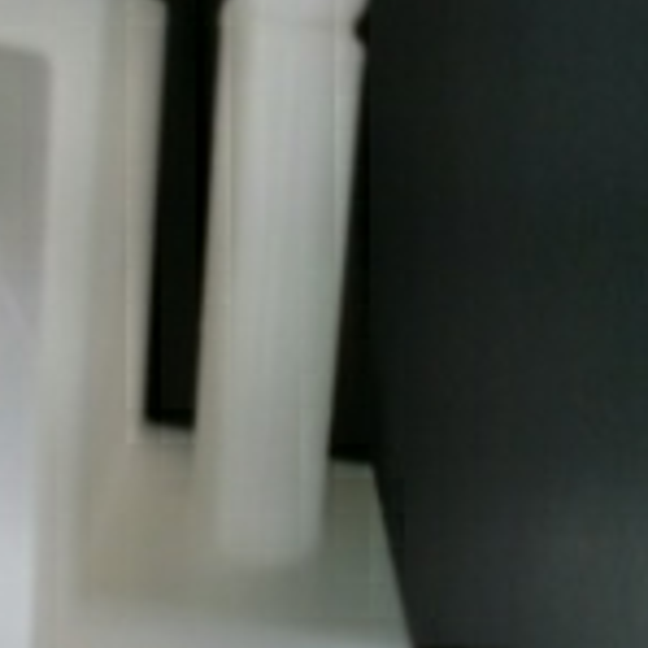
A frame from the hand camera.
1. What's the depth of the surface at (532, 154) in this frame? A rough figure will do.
9 centimetres
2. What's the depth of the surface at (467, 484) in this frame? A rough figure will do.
9 centimetres
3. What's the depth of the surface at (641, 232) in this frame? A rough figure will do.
9 centimetres
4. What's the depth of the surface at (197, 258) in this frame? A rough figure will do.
8 centimetres
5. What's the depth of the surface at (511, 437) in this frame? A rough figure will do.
9 centimetres
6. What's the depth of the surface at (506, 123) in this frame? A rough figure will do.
9 centimetres
